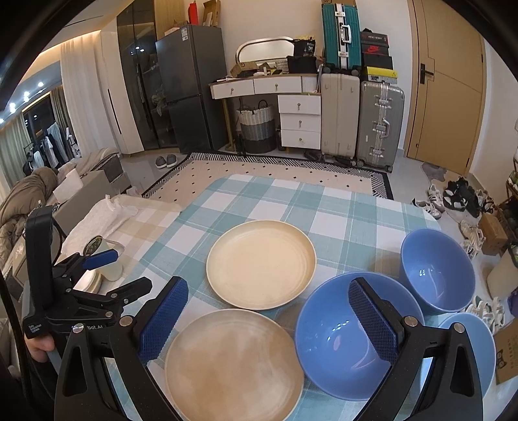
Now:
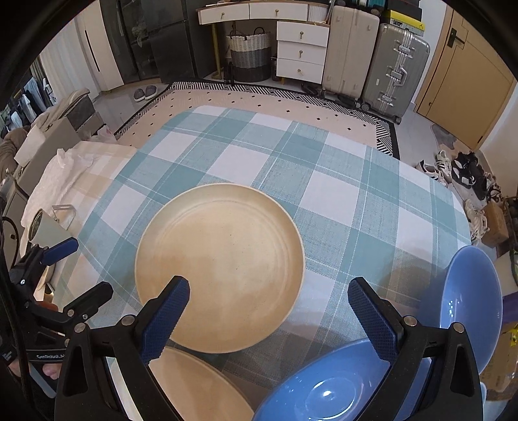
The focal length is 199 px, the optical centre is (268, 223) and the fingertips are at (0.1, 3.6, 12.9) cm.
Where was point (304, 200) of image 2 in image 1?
[312, 228]
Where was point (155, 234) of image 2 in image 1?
[219, 251]
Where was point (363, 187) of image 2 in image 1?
[350, 217]
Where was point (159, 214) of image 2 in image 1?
[219, 240]
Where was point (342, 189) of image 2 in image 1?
[336, 220]
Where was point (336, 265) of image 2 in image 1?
[336, 261]
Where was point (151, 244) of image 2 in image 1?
[216, 257]
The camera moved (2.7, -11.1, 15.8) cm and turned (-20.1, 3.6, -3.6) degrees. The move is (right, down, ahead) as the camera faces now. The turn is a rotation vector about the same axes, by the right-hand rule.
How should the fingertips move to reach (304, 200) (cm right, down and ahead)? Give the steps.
Match in image 1: (312, 228)
Lens distortion: small
With the camera's turn undone = (312, 228) rotated by (20.1, -3.6, 3.6) degrees = (303, 159)
Shift in y = 159 − 200 = -41 px
Pixels from centre = 159 − 223 = -64 px
Depth = (focal length × move down − pixels from centre × move ahead) ÷ shift = (199 × (-11.1) − (-64) × 15.8) ÷ (-41) = (-2208.9 − (-1011.2)) ÷ (-41) = -1197.7 ÷ (-41) = 29.2 cm
Right of the camera = (x − centre x) × depth ÷ focal length = (304 − 268) × 29.2 ÷ 199 = 5.3 cm
Down from the camera = (y − centre y) × depth ÷ focal length = (200 − 223) × 29.2 ÷ 199 = -3.4 cm
From the fingertips = (right, down, depth) − fingertips = (5.3, -3.4, 29.2) − (0.1, 3.6, 12.9) = (5.2, -7.0, 16.3) cm
Between the fingers? no
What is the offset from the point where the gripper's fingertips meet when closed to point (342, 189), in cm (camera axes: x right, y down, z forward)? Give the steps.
Match in image 1: (336, 220)
Lens distortion: small
With the camera's turn undone = (336, 220) rotated by (20.1, -3.6, 3.6) degrees = (329, 152)
Shift in y = 152 − 189 = -37 px
Pixels from centre = 152 − 223 = -71 px
Depth = (focal length × move down − pixels from centre × move ahead) ÷ shift = (199 × (-11.1) − (-71) × 15.8) ÷ (-37) = (-2208.9 − (-1121.8)) ÷ (-37) = -1087.1 ÷ (-37) = 29.4 cm
Right of the camera ≈ 11.5 cm
Down from the camera ≈ -5.4 cm
From the fingertips = (right, down, depth) − fingertips = (11.5, -5.4, 29.4) − (0.1, 3.6, 12.9) = (11.4, -9.0, 16.5) cm
Between the fingers? no
